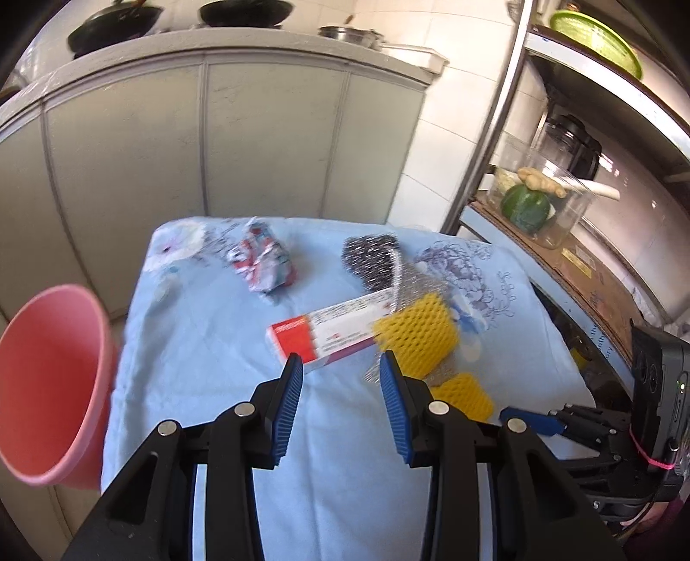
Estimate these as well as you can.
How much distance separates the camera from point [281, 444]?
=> 7.2 cm
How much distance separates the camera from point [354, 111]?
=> 68.7 cm
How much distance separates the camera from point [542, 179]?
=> 33.4 cm
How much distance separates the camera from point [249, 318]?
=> 22.7 cm
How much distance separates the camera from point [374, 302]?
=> 23.5 cm
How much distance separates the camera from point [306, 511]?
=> 12.9 cm
